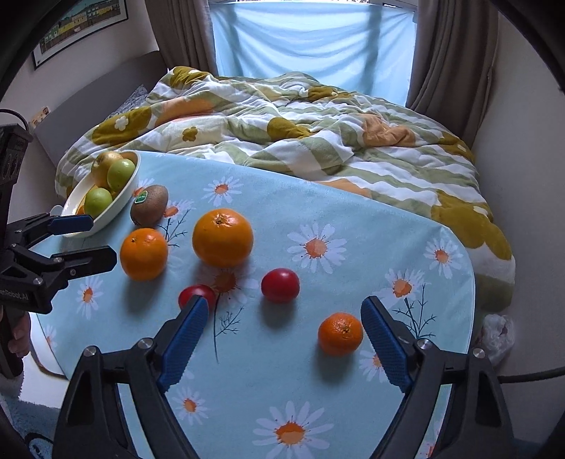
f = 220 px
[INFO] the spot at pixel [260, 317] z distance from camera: 0.183 metres
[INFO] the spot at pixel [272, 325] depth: 0.179 metres
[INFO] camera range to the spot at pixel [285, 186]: 0.271 metres
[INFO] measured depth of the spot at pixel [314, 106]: 0.800 metres
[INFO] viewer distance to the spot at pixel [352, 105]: 0.753 metres
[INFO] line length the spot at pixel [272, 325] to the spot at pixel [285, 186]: 0.171 metres
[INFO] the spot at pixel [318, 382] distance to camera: 0.150 metres
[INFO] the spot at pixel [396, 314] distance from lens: 0.176 metres
